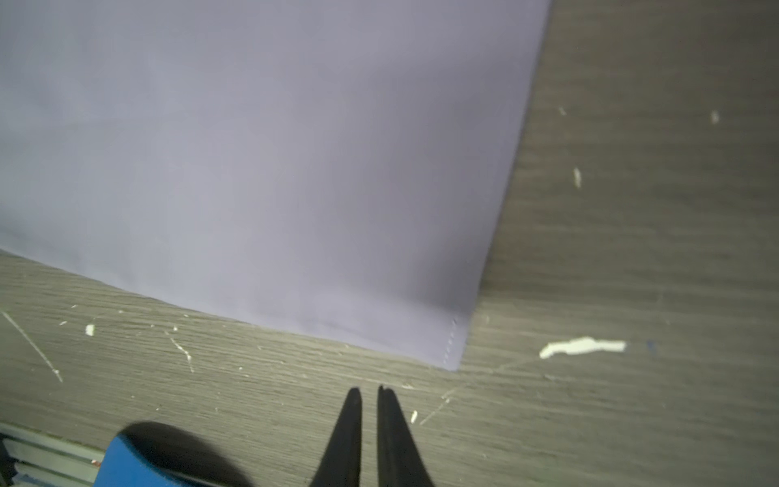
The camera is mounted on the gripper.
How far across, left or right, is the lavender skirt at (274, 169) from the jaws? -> 4.5 cm left
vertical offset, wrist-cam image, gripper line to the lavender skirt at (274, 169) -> 6.0 cm up
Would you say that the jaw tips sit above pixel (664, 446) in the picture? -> Yes
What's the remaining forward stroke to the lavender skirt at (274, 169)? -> About 6.9 cm
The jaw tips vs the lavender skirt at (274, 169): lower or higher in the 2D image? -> Lower
